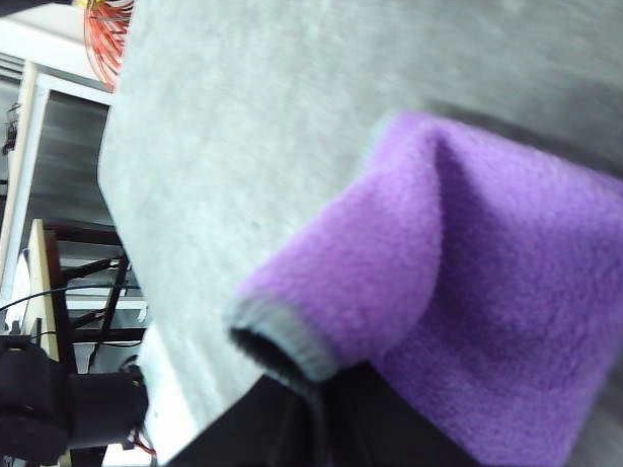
**i need the depth for the point at (486,76)**
6.5 inches

**i need the depth for the point at (356,368)**
3.8 inches

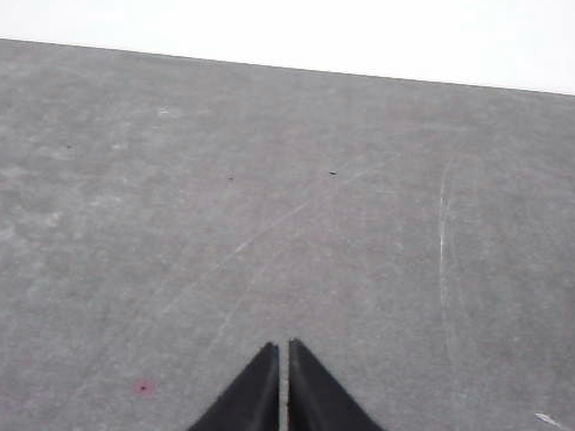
**i need the depth for the point at (264,369)**
4.2 inches

**i need the depth for the point at (135,207)**
15.0 inches

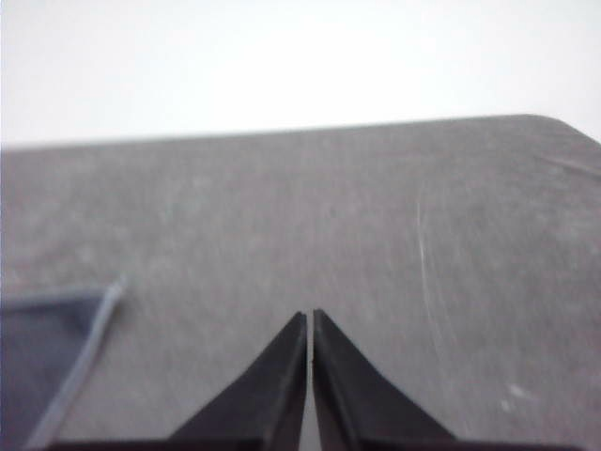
**i need the depth for the point at (57,101)**
27.4 inches

**i need the depth for the point at (430,110)**
28.0 inches

